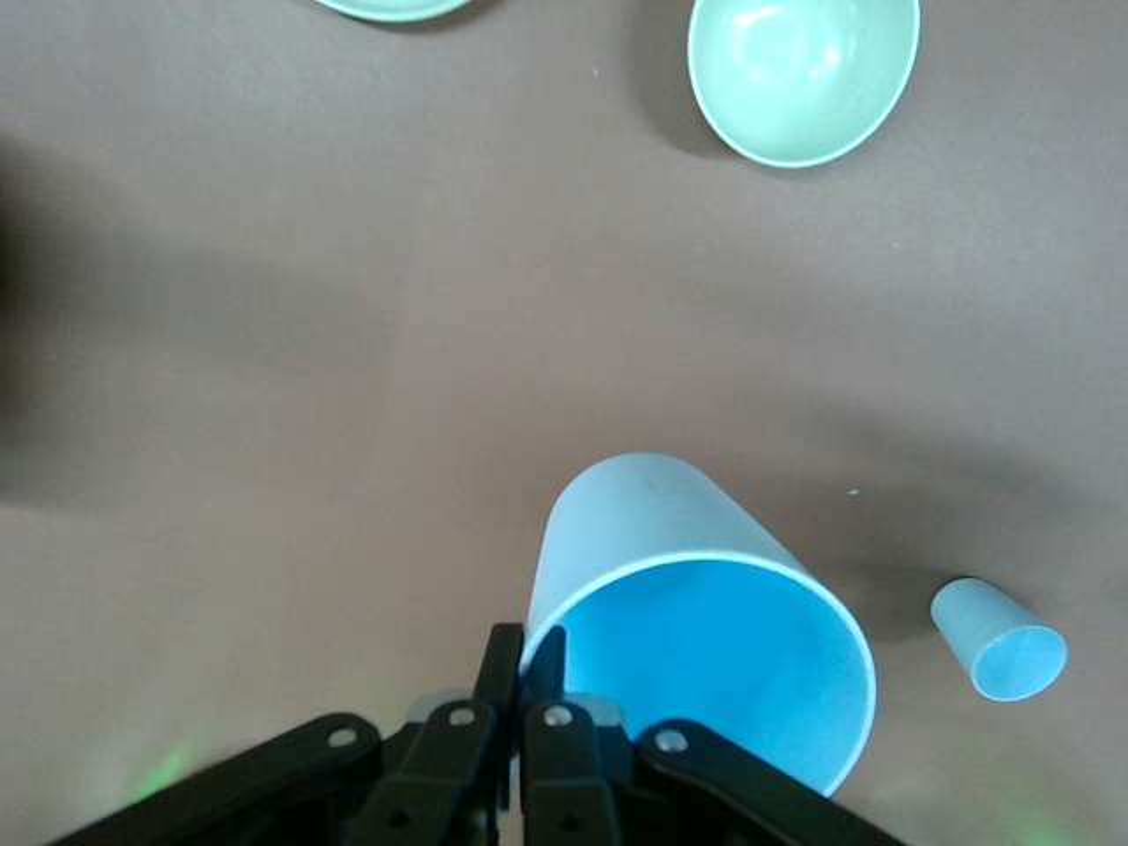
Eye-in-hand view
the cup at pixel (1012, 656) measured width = 0.07 metres.
